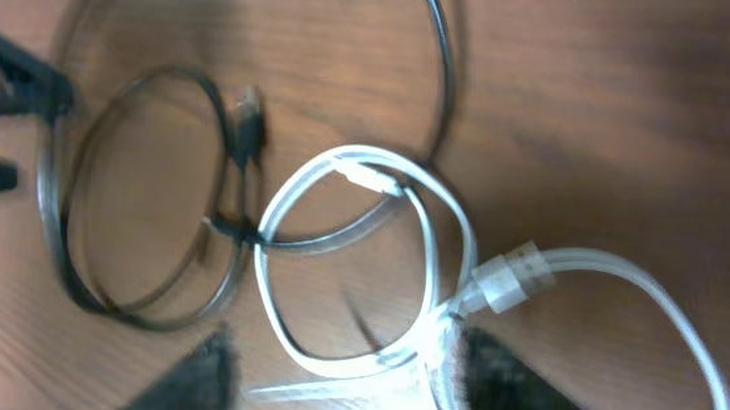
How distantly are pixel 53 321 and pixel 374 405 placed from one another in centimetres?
21.5

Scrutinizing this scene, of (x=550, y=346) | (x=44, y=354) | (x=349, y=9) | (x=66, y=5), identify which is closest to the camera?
(x=550, y=346)

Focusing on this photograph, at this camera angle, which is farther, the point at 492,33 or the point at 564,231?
the point at 492,33

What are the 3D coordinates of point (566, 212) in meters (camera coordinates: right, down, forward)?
(0.076, 0.003, 0.166)

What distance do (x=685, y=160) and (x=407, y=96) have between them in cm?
10.9

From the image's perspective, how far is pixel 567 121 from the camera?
173mm

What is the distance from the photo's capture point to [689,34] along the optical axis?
0.543 feet

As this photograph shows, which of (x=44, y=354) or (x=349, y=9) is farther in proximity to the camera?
(x=44, y=354)

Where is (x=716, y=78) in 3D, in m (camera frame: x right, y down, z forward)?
(0.125, -0.045, 0.159)

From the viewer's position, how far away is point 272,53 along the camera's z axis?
0.235 metres

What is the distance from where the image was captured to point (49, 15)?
1.074ft

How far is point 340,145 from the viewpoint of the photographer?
0.678ft

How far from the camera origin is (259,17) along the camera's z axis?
24.4cm

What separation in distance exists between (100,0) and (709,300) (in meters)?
0.393

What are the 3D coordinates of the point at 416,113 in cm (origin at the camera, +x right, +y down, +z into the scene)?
(2.3, -4.1, 19.6)

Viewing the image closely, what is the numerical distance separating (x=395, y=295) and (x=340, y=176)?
61 millimetres

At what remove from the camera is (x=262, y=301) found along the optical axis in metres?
0.203

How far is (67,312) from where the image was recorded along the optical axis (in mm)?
250

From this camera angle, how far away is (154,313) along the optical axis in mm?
225

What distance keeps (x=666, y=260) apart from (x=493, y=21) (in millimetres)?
118

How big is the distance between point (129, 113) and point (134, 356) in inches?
5.95

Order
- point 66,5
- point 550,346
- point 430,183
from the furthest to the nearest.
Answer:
1. point 66,5
2. point 430,183
3. point 550,346
